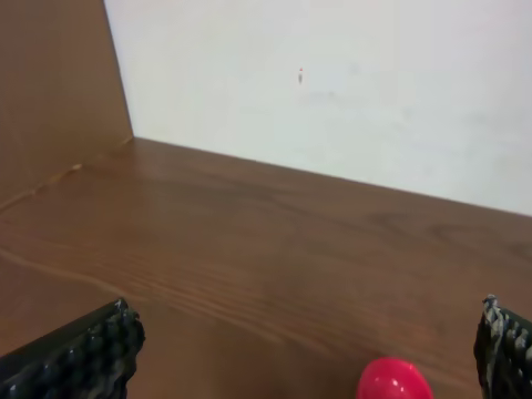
### Identify whether the red scoop @ (391, 378) is left or right of the gripper in the image.
right

### The red scoop @ (391, 378): how far in front of the fingers, along the direction the hand points?
~5.9 inches

